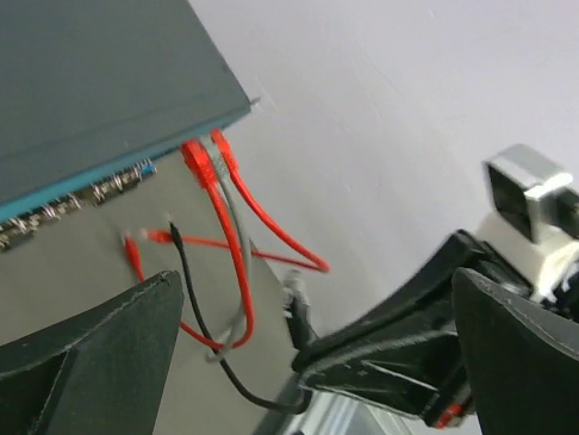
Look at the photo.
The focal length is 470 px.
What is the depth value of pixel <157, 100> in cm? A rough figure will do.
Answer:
26 cm
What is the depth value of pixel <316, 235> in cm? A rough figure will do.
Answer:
76 cm
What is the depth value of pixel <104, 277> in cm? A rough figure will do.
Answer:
53 cm
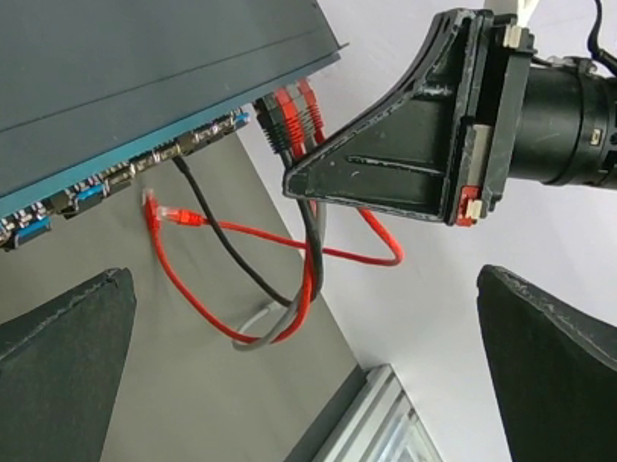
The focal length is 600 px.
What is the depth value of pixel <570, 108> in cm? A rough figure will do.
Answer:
27 cm
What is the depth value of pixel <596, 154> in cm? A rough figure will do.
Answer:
27 cm
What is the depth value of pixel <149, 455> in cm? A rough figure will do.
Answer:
51 cm
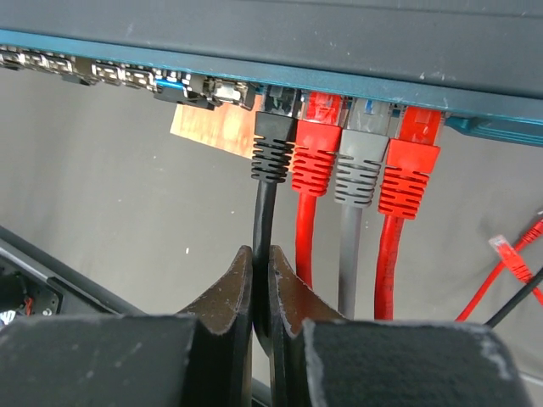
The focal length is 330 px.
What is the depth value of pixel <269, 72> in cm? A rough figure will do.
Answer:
10 cm
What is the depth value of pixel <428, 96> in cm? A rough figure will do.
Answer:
8 cm
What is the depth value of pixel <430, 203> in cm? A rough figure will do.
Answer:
35 cm
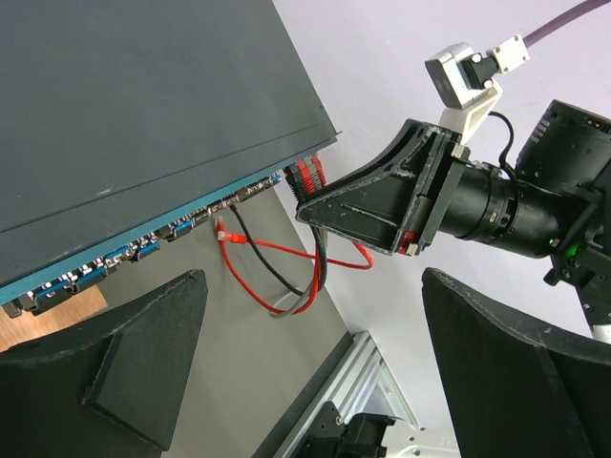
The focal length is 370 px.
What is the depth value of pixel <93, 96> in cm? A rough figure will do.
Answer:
16 cm
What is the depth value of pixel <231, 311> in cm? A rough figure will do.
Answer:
57 cm
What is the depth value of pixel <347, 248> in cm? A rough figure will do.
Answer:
79 cm
